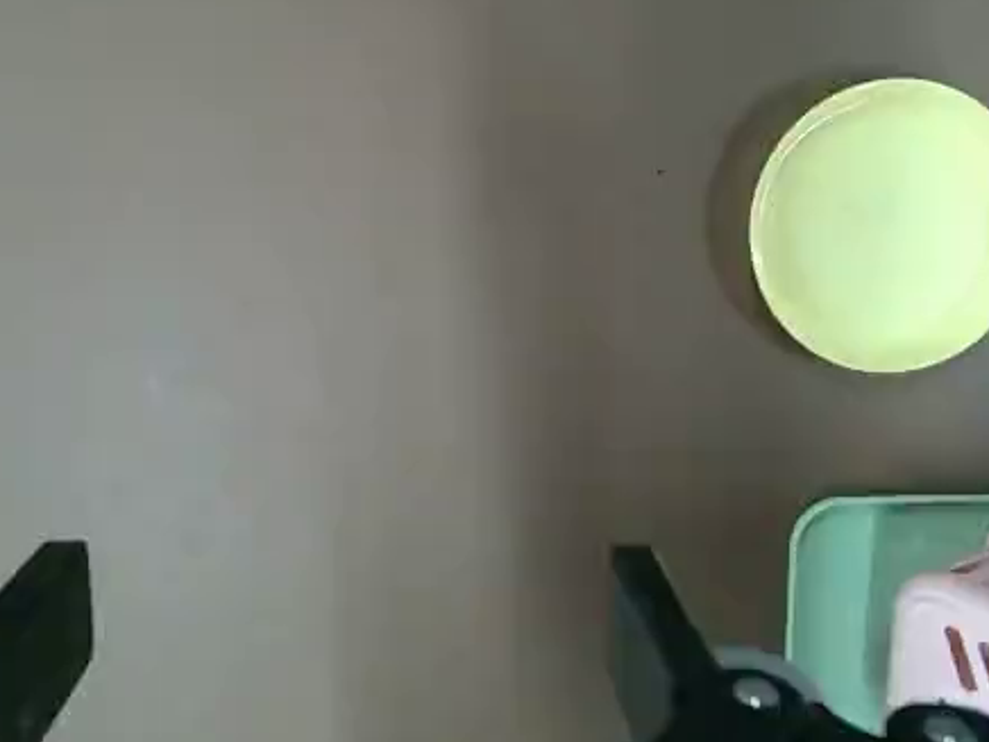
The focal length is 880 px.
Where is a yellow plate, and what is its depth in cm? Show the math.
Pixel: (892, 214)
Endpoints: (894, 80), (894, 371)
Size in the image = 371 − 80 = 291 px
Physical size ≈ 18.5 cm
Depth = focal length × physical size / size in the image = 880 × 18.5 / 291 = 55.9 cm
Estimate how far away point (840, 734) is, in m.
0.10
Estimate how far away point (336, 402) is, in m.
0.57
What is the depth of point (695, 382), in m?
0.58
